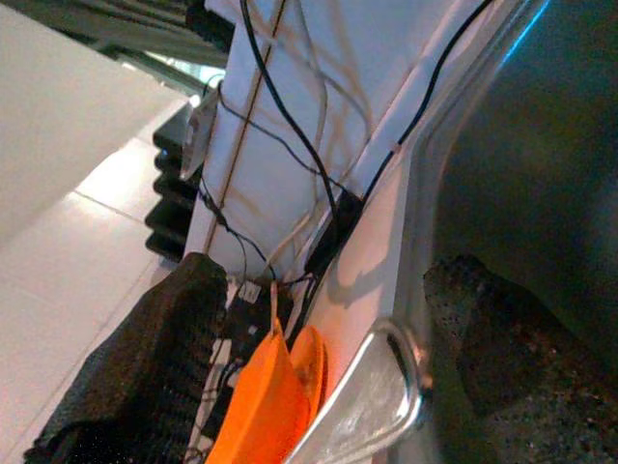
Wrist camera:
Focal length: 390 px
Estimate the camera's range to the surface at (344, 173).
54.0 cm
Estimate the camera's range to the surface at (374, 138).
49.1 cm
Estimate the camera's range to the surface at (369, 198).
51.7 cm
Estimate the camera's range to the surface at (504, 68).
31.5 cm
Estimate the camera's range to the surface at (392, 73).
43.5 cm
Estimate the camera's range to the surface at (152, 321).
7.0 cm
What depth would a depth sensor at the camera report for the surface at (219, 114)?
50.4 cm
